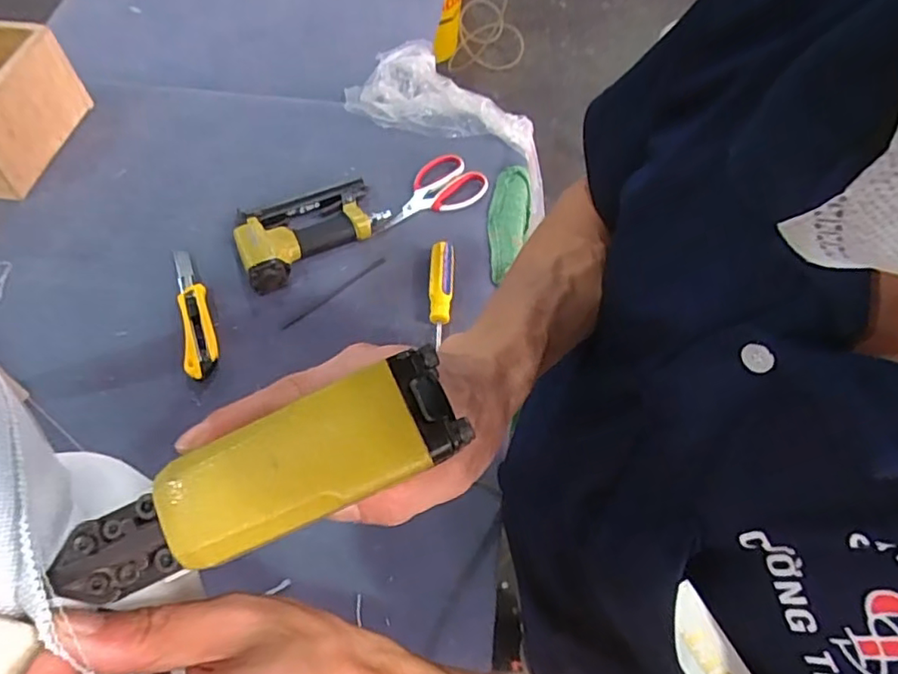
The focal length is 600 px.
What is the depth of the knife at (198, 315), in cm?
75.6
